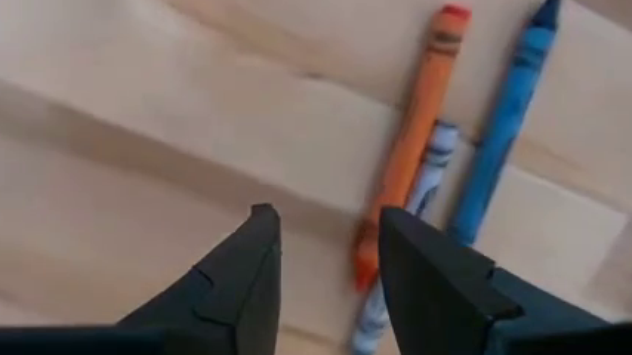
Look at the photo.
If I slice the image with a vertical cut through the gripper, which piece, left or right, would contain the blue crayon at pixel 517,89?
Right
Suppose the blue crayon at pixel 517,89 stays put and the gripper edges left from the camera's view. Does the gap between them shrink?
No
